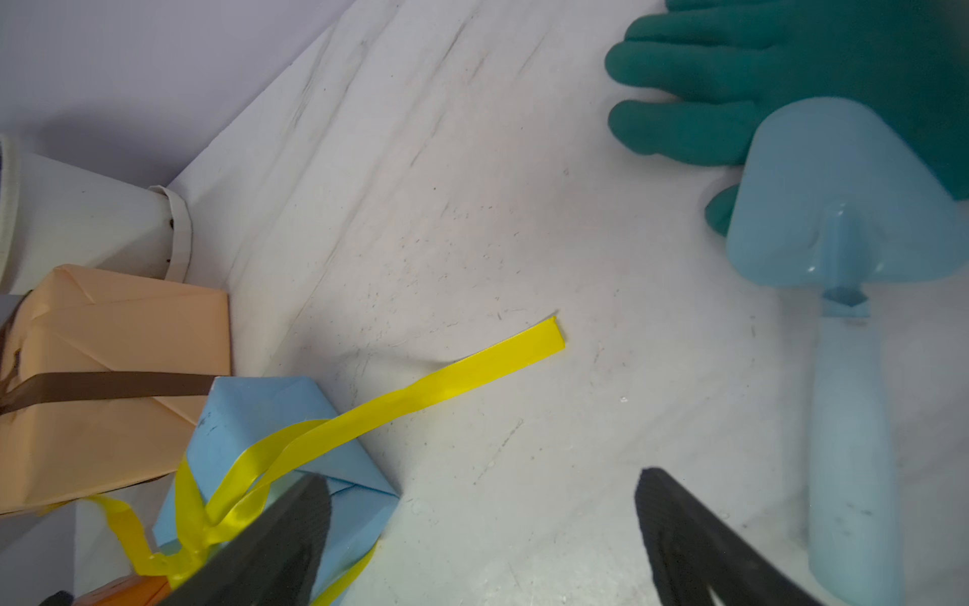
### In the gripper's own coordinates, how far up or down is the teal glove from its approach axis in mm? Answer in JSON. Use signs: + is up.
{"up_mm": 111}

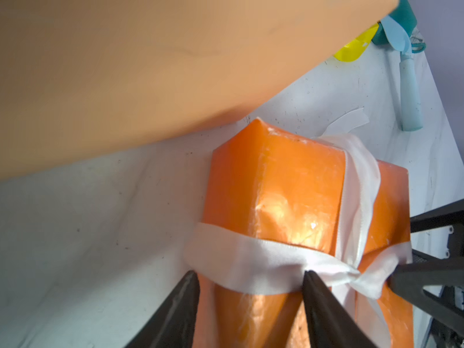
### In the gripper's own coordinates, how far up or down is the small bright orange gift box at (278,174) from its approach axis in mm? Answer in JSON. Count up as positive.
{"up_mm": 46}

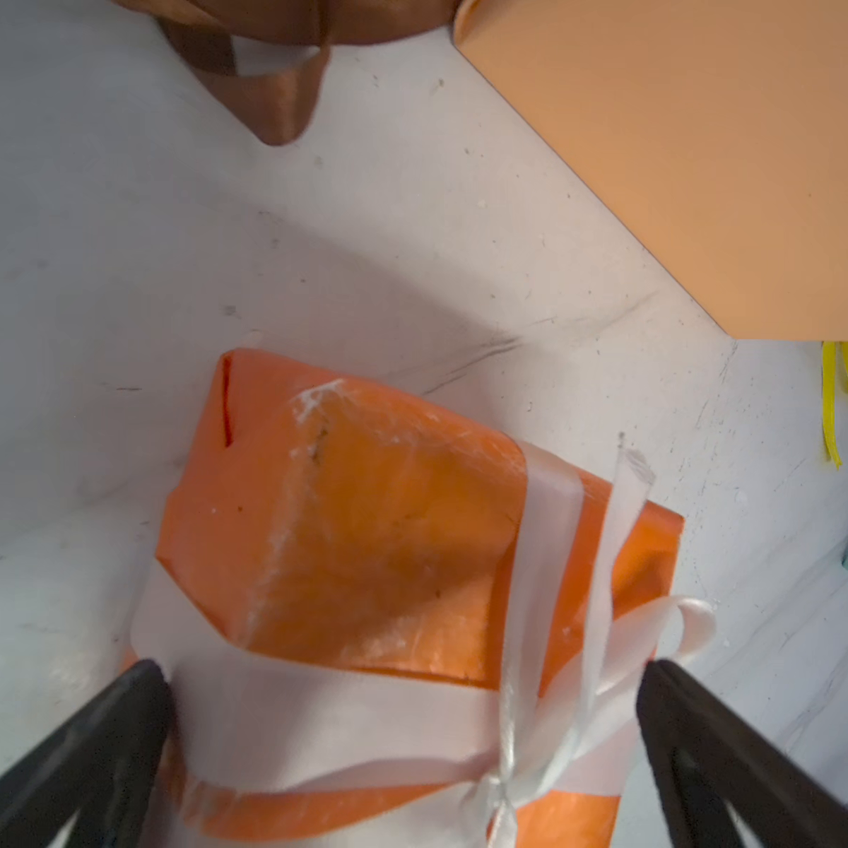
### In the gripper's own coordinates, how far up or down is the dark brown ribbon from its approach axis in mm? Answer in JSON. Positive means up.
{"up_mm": 102}

